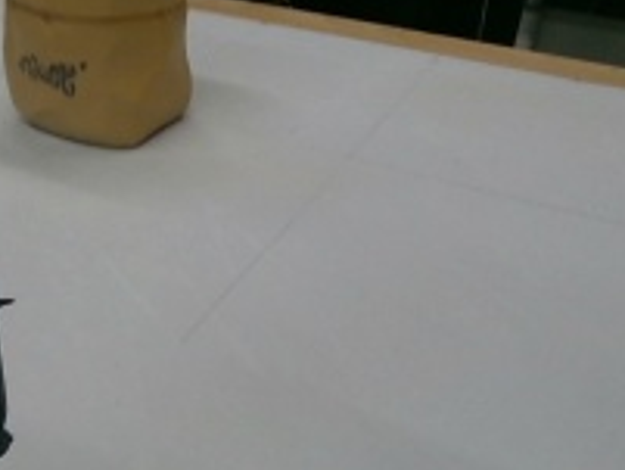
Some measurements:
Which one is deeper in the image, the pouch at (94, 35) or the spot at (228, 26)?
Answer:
The spot at (228, 26).
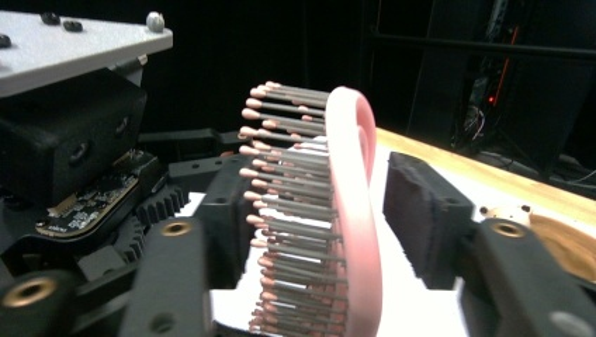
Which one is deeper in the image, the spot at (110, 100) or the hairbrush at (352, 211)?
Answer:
The spot at (110, 100).
